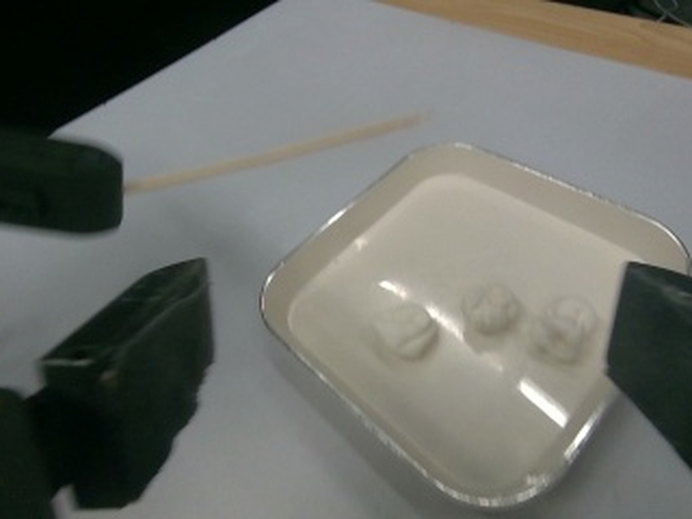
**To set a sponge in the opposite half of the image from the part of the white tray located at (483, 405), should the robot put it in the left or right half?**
left

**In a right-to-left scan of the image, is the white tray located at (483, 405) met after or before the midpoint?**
before

